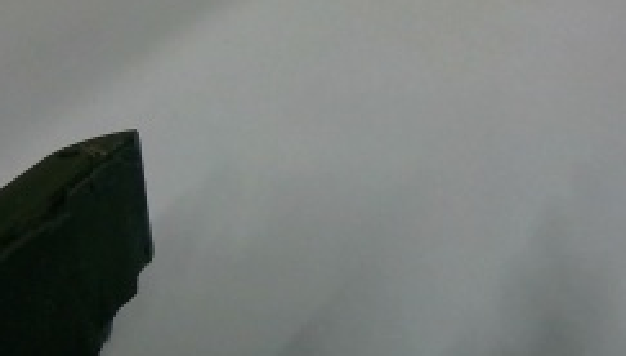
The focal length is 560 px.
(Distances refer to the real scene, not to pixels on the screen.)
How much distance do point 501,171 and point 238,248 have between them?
7.7 cm

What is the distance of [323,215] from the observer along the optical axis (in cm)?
15.2

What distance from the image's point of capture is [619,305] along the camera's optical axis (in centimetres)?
13.6

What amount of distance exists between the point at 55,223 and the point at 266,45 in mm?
127

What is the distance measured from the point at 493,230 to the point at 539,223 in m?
0.014

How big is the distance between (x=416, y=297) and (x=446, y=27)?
103 mm

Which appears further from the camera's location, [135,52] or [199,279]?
[135,52]

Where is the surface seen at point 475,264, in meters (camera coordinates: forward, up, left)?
(0.143, -0.022, -0.042)

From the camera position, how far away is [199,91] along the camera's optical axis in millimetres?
178

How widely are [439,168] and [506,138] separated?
0.99 inches

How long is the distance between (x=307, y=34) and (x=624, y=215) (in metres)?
0.115

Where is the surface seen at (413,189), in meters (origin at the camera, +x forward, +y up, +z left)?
(0.156, -0.003, -0.028)

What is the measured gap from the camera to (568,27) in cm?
19.4

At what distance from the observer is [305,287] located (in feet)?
0.462

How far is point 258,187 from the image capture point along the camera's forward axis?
15.7cm

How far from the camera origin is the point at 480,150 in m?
0.163

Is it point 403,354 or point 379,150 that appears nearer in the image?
point 403,354

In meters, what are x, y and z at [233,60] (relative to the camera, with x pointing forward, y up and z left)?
(0.185, 0.039, 0.026)

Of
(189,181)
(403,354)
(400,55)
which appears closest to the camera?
(403,354)

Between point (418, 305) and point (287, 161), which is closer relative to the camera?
point (418, 305)

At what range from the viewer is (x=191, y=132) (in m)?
0.169

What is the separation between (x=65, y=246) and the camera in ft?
0.250

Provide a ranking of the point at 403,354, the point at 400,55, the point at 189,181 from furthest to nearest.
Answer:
the point at 400,55, the point at 189,181, the point at 403,354
